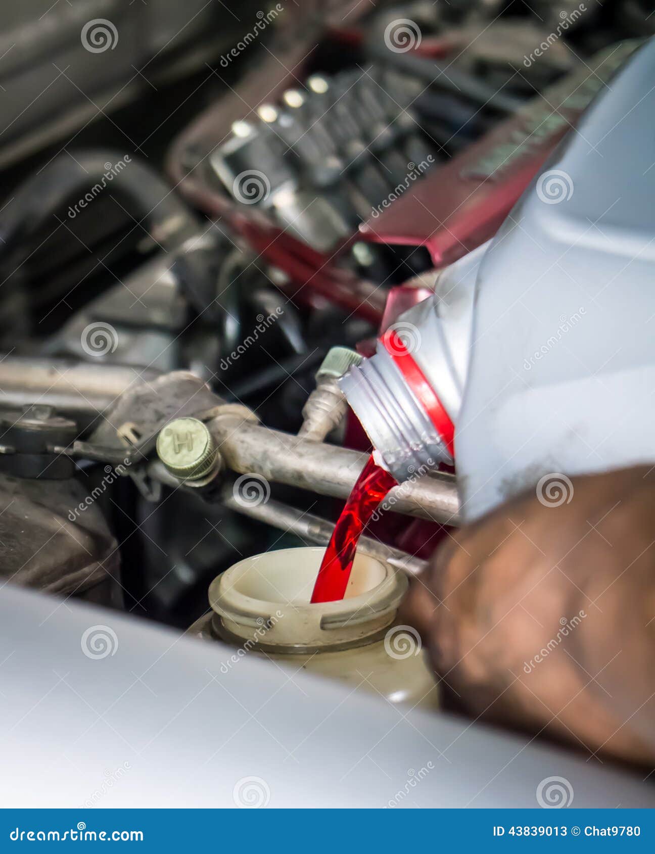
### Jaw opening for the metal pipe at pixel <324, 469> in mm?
17 mm

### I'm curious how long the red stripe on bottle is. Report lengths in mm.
42 mm

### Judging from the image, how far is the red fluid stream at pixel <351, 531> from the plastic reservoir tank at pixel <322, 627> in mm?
54 mm

